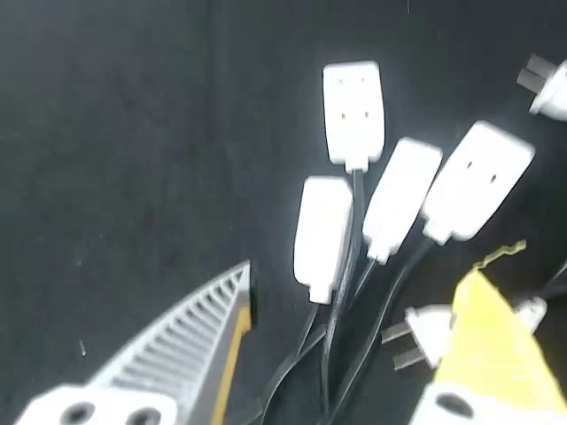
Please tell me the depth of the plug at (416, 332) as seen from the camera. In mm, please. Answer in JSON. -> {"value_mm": 187}
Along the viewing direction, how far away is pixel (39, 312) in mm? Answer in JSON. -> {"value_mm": 229}
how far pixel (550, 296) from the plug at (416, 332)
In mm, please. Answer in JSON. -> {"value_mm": 65}
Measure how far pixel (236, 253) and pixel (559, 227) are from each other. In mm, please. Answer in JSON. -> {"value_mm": 159}
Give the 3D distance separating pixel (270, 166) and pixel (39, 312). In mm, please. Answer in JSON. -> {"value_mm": 155}
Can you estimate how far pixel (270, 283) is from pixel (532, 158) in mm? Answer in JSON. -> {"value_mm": 146}
